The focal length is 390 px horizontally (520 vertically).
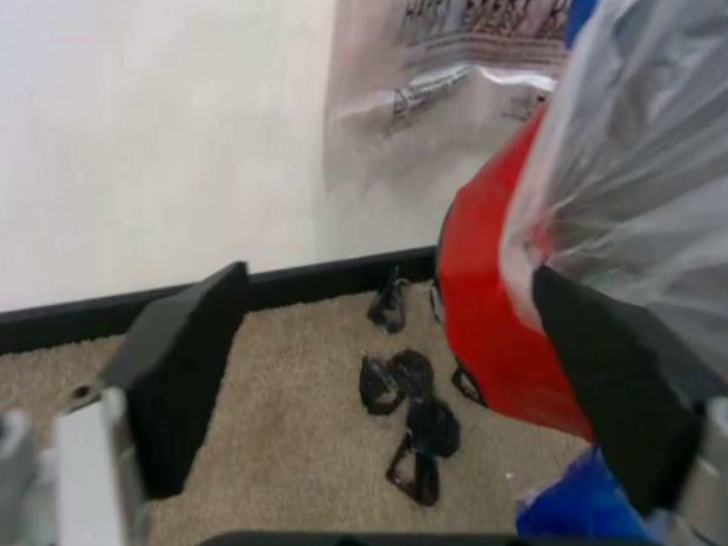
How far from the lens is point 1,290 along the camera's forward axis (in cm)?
41.1

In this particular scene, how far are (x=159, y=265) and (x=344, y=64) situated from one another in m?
0.298

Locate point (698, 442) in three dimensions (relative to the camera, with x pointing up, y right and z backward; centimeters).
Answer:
(-2.4, 6.3, -7.3)

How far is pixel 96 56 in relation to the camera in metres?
0.323

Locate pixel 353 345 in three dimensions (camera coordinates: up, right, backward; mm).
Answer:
(-75, -15, -528)

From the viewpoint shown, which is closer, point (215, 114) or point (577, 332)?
point (577, 332)

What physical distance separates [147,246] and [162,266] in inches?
1.08

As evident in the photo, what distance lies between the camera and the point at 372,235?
20.92 inches

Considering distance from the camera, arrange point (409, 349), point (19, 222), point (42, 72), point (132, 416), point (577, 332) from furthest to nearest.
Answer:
point (409, 349)
point (19, 222)
point (42, 72)
point (577, 332)
point (132, 416)

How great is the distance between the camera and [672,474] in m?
0.078

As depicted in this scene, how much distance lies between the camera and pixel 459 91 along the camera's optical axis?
0.413 metres

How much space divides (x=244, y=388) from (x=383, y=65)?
323 millimetres

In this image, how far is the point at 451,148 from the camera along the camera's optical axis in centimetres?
46.3

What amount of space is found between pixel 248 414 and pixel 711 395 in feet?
1.459

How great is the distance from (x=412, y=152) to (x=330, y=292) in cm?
20.8

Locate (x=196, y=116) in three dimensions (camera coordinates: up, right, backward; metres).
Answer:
(0.115, -0.165, -0.375)

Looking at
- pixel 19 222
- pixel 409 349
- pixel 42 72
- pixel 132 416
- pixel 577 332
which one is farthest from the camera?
pixel 409 349

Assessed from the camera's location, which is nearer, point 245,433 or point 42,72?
point 42,72

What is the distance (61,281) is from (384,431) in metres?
0.396

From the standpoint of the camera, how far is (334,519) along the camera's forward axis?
40.6cm

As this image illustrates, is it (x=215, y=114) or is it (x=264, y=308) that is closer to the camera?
(x=215, y=114)

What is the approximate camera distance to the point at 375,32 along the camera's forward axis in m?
0.312

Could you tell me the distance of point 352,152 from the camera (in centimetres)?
35.8
